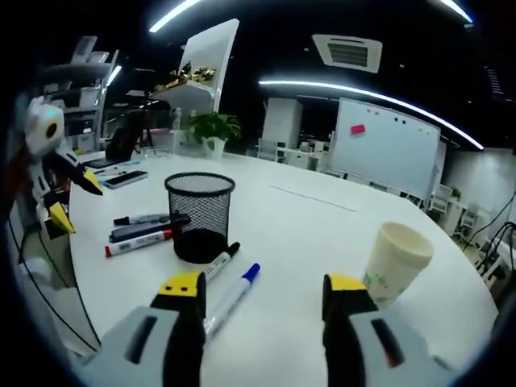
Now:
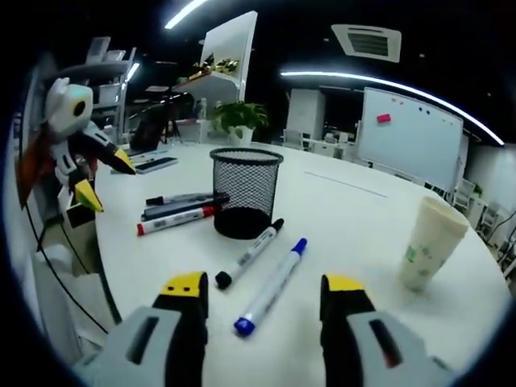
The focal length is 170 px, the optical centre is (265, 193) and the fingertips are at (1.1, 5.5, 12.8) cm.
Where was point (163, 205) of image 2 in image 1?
[129, 225]
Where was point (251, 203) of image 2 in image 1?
[208, 227]
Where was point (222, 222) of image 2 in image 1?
[180, 246]
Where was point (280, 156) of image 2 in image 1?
[233, 183]
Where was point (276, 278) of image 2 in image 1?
[224, 305]
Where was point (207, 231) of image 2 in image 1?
[168, 254]
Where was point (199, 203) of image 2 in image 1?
[161, 225]
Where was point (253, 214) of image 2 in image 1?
[211, 237]
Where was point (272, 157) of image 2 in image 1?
[225, 184]
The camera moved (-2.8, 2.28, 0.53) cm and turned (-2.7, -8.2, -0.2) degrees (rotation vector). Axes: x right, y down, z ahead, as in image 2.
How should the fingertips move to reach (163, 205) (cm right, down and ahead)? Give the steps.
In image 1: (129, 225)
Lens distortion: too large to triangulate
Depth by eye ≈ 22.5 cm
Right of the camera ≈ -15.6 cm
Down from the camera ≈ 1.8 cm
Offset = (right, down, depth) - fingertips = (-15.6, 1.8, 22.5) - (1.1, 5.5, 12.8) = (-16.7, -3.7, 9.7) cm
Between the fingers? no
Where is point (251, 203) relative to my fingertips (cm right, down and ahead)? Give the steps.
In image 1: (208, 227)
Lens distortion: too large to triangulate
Depth by eye ≈ 18.3 cm
Right of the camera = (x - centre x) × depth / focal length = (251 - 265) × 18.3 / 170 = -1.5 cm
Down from the camera = (y - centre y) × depth / focal length = (203 - 193) × 18.3 / 170 = 1.1 cm
Offset = (right, down, depth) - fingertips = (-1.5, 1.1, 18.3) - (1.1, 5.5, 12.8) = (-2.6, -4.4, 5.5) cm
Between the fingers? no
